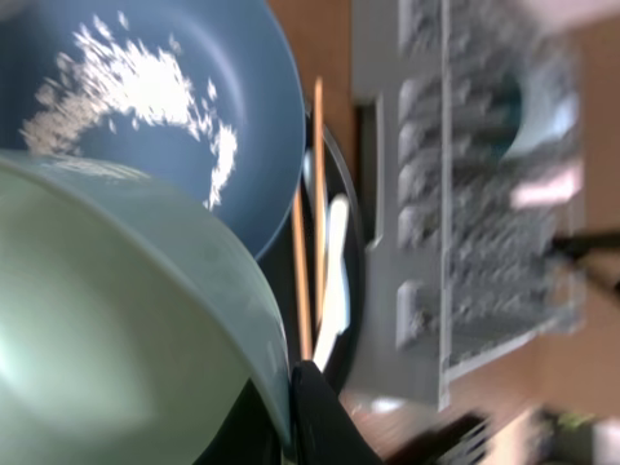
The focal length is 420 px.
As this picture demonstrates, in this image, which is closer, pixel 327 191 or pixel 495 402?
pixel 327 191

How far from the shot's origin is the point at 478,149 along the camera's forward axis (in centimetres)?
55.1

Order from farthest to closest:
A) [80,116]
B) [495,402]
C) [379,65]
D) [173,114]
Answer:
[495,402] → [379,65] → [173,114] → [80,116]

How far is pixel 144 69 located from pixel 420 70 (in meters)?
0.26

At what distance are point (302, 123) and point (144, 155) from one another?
0.373 feet

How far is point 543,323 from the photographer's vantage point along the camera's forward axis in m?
0.66

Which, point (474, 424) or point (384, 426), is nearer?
point (384, 426)

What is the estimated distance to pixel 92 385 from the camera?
0.401 feet

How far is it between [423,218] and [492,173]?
26.7cm

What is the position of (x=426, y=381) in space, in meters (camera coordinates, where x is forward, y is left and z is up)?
(0.382, -0.105, -0.134)

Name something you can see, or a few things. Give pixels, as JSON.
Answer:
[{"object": "cup", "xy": [52, 310]}]

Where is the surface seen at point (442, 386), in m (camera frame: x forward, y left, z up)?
(0.377, -0.117, -0.137)

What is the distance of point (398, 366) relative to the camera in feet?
1.31

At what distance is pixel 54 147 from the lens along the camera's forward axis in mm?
221

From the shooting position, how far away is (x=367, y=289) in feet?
1.39

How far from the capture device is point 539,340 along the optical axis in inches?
36.50

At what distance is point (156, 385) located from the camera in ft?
0.40

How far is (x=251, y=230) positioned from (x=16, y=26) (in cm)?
17.7
